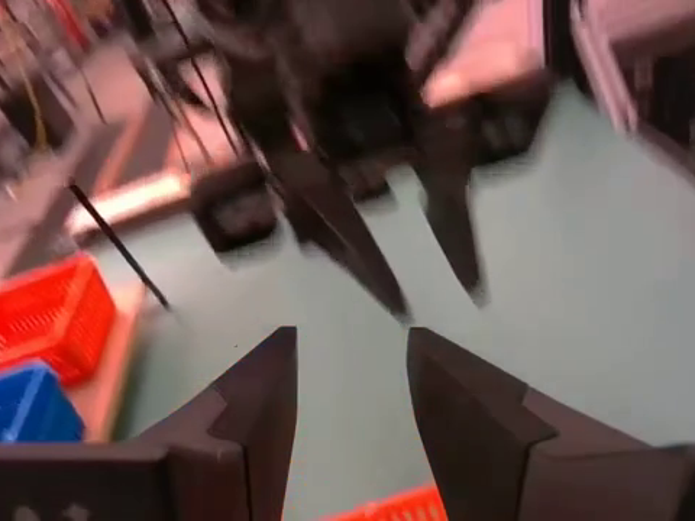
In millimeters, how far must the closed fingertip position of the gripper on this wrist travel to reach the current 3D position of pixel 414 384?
17

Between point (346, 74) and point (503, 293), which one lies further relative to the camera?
point (503, 293)

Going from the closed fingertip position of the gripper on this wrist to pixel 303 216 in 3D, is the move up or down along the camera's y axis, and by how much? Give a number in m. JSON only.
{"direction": "up", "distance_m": 0.041}

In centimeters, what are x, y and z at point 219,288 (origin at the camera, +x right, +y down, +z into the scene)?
(-14.2, 3.1, 51.0)

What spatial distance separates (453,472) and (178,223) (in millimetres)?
618

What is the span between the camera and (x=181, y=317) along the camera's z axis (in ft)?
1.614

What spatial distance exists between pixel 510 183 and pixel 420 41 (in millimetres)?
327

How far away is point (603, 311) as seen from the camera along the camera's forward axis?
0.359 m

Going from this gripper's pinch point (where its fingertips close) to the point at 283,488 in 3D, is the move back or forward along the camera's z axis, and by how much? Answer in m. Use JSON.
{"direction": "back", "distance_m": 0.024}

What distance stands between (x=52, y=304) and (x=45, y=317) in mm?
21

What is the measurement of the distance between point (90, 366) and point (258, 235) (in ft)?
0.842

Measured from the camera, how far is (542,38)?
0.575 metres

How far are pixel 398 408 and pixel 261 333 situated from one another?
15.8cm

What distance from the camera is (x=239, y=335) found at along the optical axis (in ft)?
1.473

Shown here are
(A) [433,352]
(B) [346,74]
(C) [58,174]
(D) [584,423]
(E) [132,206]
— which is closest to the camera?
(D) [584,423]

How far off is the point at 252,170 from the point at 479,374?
0.162 meters

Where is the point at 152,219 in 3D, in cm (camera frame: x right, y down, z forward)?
(-28.7, -6.1, 67.0)

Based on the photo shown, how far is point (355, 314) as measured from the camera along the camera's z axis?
0.425 metres

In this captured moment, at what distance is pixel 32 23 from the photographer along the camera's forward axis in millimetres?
3619

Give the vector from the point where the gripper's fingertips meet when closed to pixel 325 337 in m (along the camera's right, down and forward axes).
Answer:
(-0.022, 0.049, 0.305)

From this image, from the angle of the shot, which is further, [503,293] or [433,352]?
[503,293]

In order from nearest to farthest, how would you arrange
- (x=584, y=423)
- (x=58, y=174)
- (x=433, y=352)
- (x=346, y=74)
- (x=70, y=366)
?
1. (x=584, y=423)
2. (x=433, y=352)
3. (x=346, y=74)
4. (x=70, y=366)
5. (x=58, y=174)

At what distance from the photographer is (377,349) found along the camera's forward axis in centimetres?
39.2

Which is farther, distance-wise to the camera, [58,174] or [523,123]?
[58,174]

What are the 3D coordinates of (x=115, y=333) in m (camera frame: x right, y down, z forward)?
(-0.226, 0.071, 0.438)

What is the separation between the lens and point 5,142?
3.359 metres

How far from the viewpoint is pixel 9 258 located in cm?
247.2
